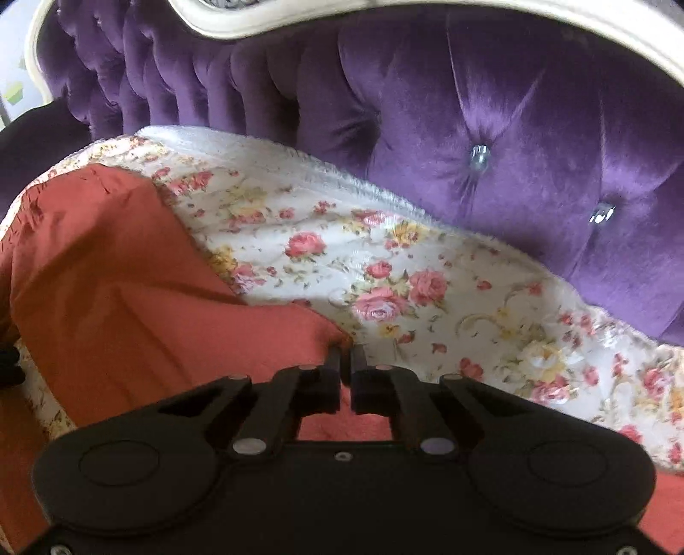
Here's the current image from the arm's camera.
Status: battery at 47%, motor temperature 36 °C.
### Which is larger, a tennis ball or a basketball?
A basketball

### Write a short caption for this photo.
A rumpled red cloth lies on floral bedding in front of a purple tufted headboard.

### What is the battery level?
47%

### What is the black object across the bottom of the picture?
A gripper

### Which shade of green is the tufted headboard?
It's purple, not green.

### Which object lies further away from the lens, the floral cover seen at (384, 273) or point (201, 486)?
The floral cover seen at (384, 273).

